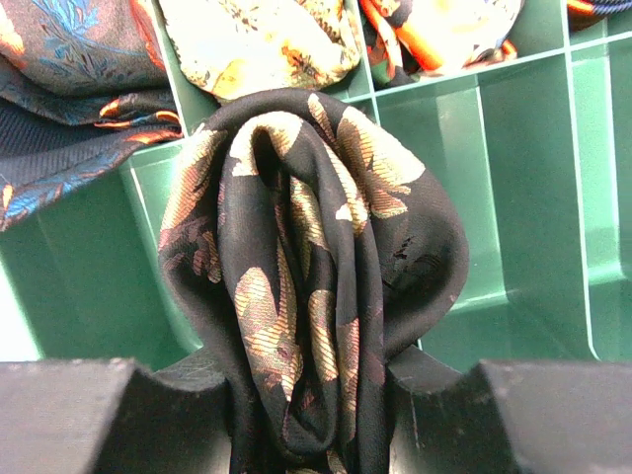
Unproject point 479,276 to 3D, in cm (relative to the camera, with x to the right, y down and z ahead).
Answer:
(8.6, 2.1, 20.1)

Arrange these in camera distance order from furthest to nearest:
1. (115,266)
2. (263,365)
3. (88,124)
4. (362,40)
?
(115,266) > (88,124) > (362,40) > (263,365)

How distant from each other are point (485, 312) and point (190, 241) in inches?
6.73

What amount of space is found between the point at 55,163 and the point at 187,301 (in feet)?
0.187

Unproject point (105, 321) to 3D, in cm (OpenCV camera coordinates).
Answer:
(-8.5, 3.5, 15.8)

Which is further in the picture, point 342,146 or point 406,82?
point 406,82

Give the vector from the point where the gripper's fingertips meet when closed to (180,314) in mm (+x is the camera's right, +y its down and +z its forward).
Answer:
(-68, 23, 56)

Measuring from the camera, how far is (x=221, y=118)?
0.275 ft

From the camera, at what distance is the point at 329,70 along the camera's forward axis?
13.7 centimetres

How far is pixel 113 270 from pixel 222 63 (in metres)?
0.100

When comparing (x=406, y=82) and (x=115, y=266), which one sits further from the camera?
(x=115, y=266)

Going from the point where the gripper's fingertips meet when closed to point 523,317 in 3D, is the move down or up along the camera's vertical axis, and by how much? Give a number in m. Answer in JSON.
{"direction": "down", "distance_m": 0.021}

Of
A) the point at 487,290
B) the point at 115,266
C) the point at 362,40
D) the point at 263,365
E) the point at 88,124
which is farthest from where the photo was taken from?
the point at 487,290

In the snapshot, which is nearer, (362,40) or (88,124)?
(362,40)

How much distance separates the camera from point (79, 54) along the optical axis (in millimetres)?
129

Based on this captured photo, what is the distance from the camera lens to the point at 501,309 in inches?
7.90

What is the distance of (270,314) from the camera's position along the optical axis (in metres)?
0.077

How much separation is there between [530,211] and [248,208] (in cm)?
13.0

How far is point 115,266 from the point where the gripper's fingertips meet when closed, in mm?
88

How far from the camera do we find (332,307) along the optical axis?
0.268 feet

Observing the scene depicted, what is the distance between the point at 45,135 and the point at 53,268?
4.6 cm

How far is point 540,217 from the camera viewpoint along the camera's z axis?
0.152m

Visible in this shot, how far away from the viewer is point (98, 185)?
0.560 feet

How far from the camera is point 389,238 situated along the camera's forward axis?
0.091 metres

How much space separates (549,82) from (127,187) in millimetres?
182

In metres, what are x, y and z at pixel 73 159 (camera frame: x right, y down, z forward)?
(-0.066, -0.021, 0.106)

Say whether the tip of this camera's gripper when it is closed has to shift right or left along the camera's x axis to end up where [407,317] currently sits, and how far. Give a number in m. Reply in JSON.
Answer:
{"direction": "right", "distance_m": 0.025}
